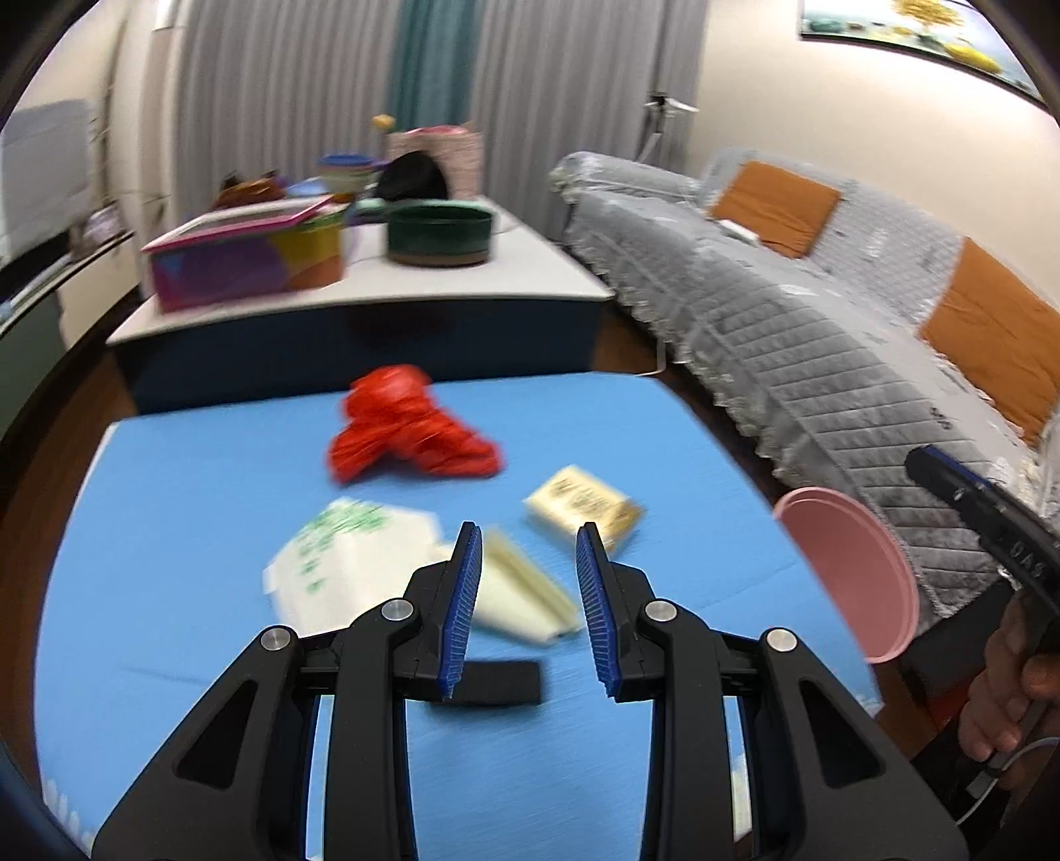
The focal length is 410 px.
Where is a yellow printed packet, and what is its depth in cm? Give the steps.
Location: (586, 507)
Endpoints: (541, 486), (627, 538)
Size in pixels = sqrt((627 - 541)**2 + (538 - 486)**2) = 100 px
Actual size ~ 7.5 cm
Depth = focal length * actual size / size in pixels = 410 * 7.5 / 100 = 30.8 cm
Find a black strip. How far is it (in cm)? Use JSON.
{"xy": [495, 683], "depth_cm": 18.3}
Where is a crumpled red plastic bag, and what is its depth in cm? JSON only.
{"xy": [407, 428], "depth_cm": 29.6}
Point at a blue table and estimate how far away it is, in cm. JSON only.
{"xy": [200, 476], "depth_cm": 27.7}
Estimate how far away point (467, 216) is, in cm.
49.1
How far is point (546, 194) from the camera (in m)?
2.017
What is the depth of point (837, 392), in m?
0.622
